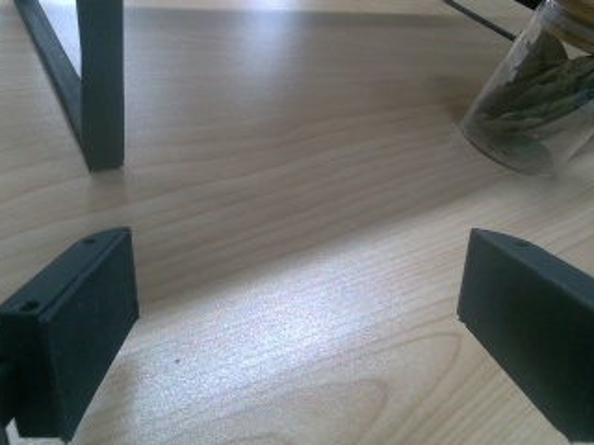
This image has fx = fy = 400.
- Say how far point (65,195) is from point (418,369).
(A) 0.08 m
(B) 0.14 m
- (B)
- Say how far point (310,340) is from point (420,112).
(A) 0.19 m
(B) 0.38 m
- (A)
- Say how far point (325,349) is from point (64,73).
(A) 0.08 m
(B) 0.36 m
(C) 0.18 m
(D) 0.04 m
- (C)
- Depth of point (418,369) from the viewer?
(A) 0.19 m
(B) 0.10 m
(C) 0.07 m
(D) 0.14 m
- (D)
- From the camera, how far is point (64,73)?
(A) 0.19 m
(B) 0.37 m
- (A)
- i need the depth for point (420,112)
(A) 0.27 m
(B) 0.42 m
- (A)
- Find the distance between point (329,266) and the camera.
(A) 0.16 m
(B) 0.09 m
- (A)
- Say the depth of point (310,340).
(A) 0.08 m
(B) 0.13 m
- (B)
